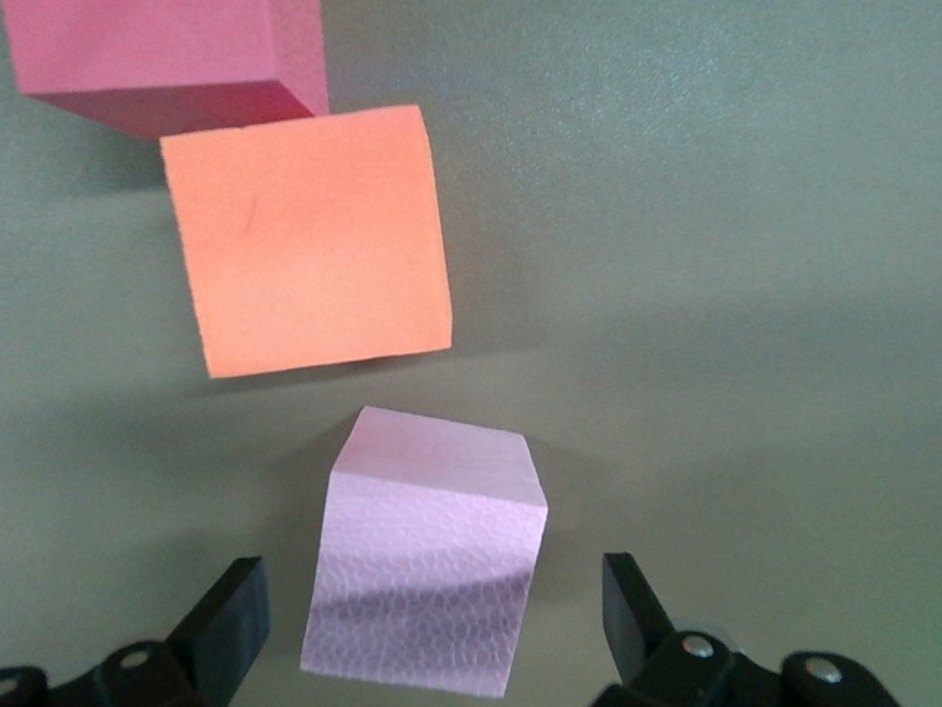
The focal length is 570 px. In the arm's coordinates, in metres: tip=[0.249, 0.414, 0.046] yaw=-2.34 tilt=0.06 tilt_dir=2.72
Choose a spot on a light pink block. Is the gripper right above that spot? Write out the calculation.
Light pink block: pixel (424, 547)
Where the gripper would land: (436, 563)
Gap right in the image ≈ -0.003 m
Gap up in the image ≈ 0.011 m
Image right, in the arm's axes = (cos(yaw), sin(yaw)) = (cos(-2.34), sin(-2.34)) = (-0.696, -0.718)
Image up, in the arm's axes = (-sin(yaw), cos(yaw)) = (0.718, -0.696)
Move = gap right × image right + gap up × image up = -0.003 × (-0.696, -0.718) + 0.011 × (0.718, -0.696) = (0.010, -0.006) m
Target = tip + move = (0.249, 0.414) + (0.010, -0.006) = (0.259, 0.408) m
Length of the move = √(0.010² + (-0.006)²) = 0.012 m
Lined up (within 0.02 m)? 0.012 < 0.02, so yes
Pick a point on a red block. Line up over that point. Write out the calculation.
Red block: pixel (165, 62)
Where the gripper would land: (436, 563)
Gap right in the image ≈ -0.060 m
Gap up in the image ≈ 0.133 m
Image right, in the arm's axes = (cos(yaw), sin(yaw)) = (cos(-2.34), sin(-2.34)) = (-0.696, -0.718)
Image up, in the arm's axes = (-sin(yaw), cos(yaw)) = (0.718, -0.696)
Move = gap right × image right + gap up × image up = -0.060 × (-0.696, -0.718) + 0.133 × (0.718, -0.696) = (0.137, -0.049) m
Target = tip + move = (0.249, 0.414) + (0.137, -0.049) = (0.386, 0.365) m
Length of the move = √(0.137² + (-0.049)²) = 0.145 m
Already lined up (within 0.02 m)? 0.145 ≥ 0.02, so no
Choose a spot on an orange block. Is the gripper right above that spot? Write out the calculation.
Orange block: pixel (305, 261)
Where the gripper would land: (436, 563)
Gap right in the image ≈ -0.030 m
Gap up in the image ≈ 0.086 m
Image right, in the arm's axes = (cos(yaw), sin(yaw)) = (cos(-2.34), sin(-2.34)) = (-0.696, -0.718)
Image up, in the arm's axes = (-sin(yaw), cos(yaw)) = (0.718, -0.696)
Move = gap right × image right + gap up × image up = -0.030 × (-0.696, -0.718) + 0.086 × (0.718, -0.696) = (0.083, -0.038) m
Target = tip + move = (0.249, 0.414) + (0.083, -0.038) = (0.332, 0.376) m
Length of the move = √(0.083² + (-0.038)²) = 0.091 m
Lined up (within 0.02 m)? 0.091 ≥ 0.02, so no
